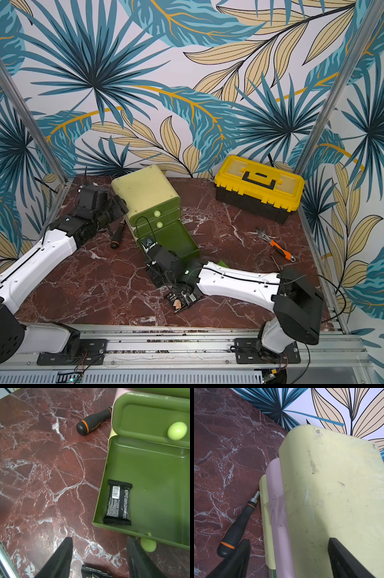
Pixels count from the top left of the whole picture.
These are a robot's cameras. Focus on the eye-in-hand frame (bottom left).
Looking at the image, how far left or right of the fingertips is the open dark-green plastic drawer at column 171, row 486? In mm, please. right 166
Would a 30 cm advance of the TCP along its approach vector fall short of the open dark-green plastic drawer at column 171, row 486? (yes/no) No.
